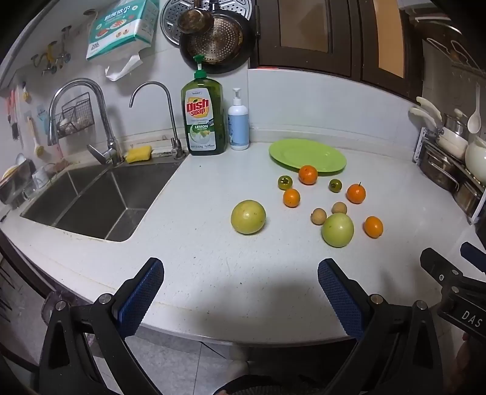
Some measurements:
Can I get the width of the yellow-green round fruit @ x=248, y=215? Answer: around 4.9 centimetres
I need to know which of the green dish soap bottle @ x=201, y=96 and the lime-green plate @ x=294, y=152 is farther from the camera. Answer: the lime-green plate
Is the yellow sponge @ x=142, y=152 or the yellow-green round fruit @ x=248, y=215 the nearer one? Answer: the yellow-green round fruit
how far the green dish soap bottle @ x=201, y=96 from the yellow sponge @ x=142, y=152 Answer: around 30.2 centimetres
